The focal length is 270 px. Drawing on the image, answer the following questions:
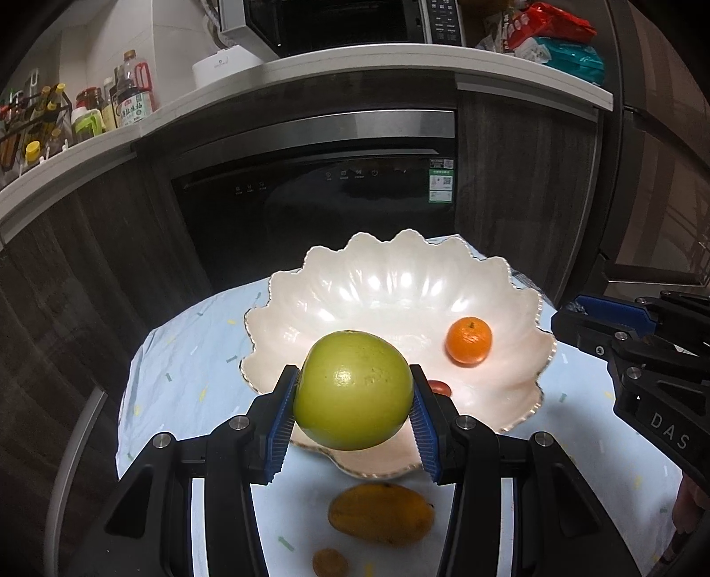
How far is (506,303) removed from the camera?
0.852 feet

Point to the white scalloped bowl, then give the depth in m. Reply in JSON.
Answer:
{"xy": [399, 283], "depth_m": 0.336}

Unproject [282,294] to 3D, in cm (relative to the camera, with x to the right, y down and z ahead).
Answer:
(-7.5, -0.8, 29.0)

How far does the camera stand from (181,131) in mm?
393

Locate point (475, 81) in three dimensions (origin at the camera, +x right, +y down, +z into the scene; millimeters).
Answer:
(203, -361, 304)

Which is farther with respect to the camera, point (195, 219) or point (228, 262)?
point (228, 262)

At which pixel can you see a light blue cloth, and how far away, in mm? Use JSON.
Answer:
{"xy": [178, 354], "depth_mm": 302}

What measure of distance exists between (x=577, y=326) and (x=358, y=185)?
17.15 inches

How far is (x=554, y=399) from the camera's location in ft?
0.672

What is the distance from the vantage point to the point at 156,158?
428 millimetres

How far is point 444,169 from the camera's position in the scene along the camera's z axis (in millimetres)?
421

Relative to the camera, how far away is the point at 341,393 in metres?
0.082

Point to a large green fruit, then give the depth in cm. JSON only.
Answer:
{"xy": [354, 390], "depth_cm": 8.2}

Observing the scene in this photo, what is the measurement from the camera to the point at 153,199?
0.464 meters

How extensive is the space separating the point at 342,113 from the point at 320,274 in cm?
28.6

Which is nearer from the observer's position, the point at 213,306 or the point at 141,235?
the point at 213,306

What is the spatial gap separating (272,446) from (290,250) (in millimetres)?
539

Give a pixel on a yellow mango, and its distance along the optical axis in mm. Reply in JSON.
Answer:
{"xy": [381, 512], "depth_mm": 141}

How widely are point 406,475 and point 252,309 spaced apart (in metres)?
0.205

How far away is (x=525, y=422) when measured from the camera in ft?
0.648

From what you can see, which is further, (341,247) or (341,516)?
(341,247)
